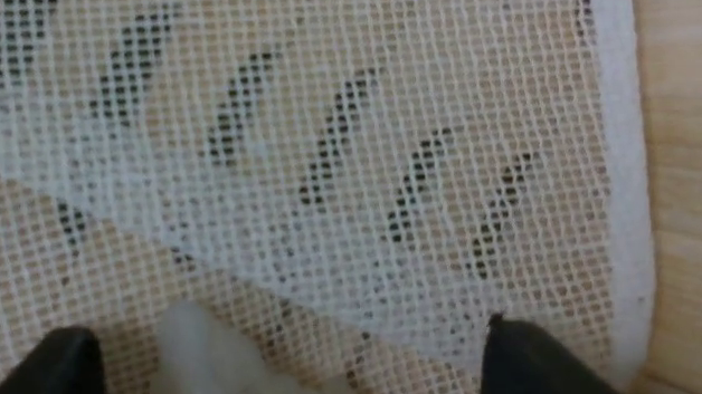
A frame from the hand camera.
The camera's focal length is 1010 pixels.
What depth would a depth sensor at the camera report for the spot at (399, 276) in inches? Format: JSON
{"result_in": 5.1}
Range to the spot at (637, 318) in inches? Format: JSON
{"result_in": 5.5}
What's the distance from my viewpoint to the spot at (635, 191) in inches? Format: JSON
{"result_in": 5.5}
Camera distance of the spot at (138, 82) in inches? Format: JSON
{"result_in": 4.6}
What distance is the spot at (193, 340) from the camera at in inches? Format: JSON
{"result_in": 4.7}
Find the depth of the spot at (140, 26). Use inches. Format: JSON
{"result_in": 4.6}
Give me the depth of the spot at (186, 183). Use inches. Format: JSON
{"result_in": 4.7}
